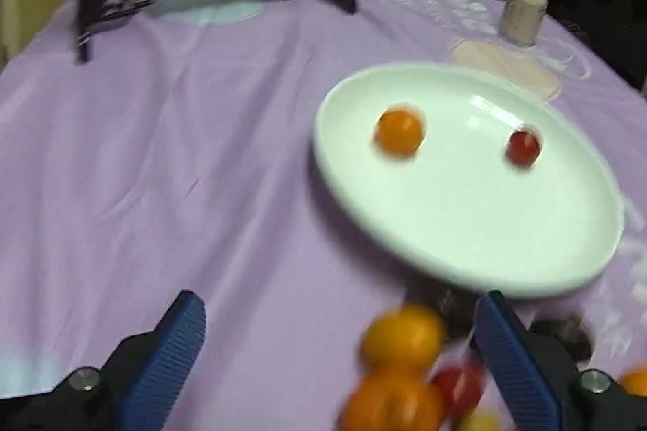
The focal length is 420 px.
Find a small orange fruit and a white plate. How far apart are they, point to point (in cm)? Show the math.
Small orange fruit: pixel (401, 132), depth ≈ 31.8 cm
White plate: pixel (481, 222), depth ≈ 29.3 cm
Gap in the image plane ≈ 8.7 cm
Depth gap = 31.8 - 29.3 = 2.5 cm
Distance = √(gap in the image plane² + depth gap²) = √(8.7² + 2.5²) = 9.1 cm
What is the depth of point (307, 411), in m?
0.19
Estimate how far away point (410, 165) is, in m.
0.33
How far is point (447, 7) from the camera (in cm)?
66.4
